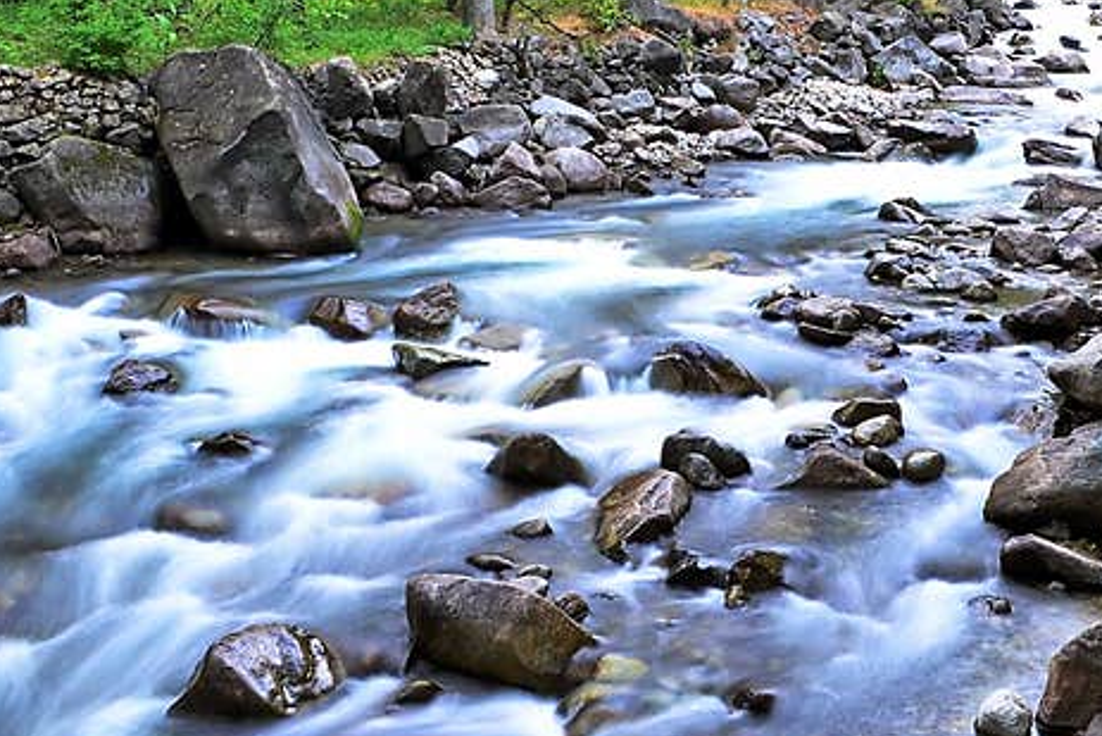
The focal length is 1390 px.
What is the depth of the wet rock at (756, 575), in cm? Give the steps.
Edge pixels: (724, 588), (788, 561)
Physical span ≈ 30.4 cm
Apparent span = √((788 − 724)² + (588 − 561)²) = 69 px
Distance = focal length × physical span / apparent span = 1390 × 30.4 / 69 = 612.4 cm
